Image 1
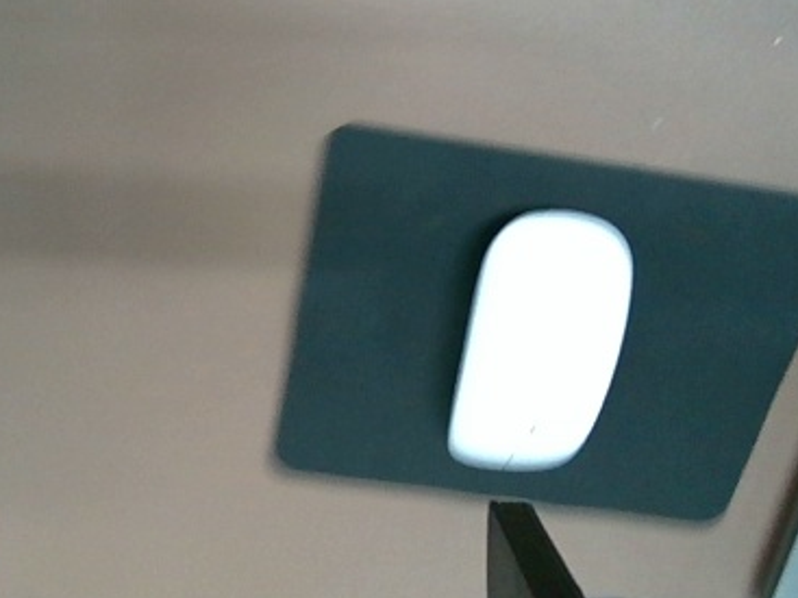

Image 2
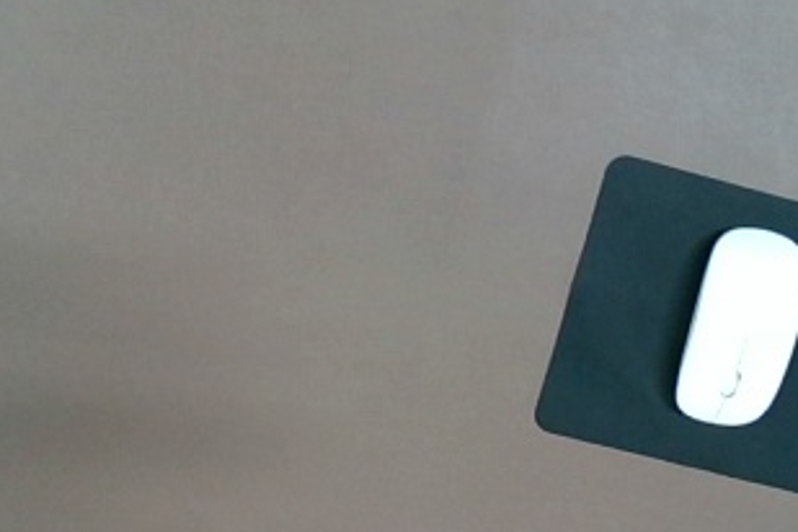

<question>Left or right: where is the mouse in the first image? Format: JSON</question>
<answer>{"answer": "right"}</answer>
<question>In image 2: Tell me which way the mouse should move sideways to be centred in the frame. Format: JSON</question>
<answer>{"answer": "left"}</answer>
